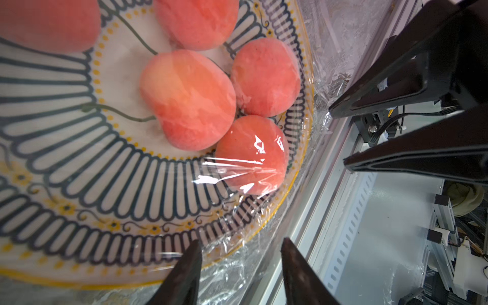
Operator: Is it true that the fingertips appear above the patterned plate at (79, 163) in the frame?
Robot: no
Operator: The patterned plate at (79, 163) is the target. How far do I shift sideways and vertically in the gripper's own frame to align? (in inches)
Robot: 3.3 to the left, 1.7 up
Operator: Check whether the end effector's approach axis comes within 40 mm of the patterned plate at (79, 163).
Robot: no
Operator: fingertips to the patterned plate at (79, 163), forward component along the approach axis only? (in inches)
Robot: 0.5
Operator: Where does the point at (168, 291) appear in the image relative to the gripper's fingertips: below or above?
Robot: below
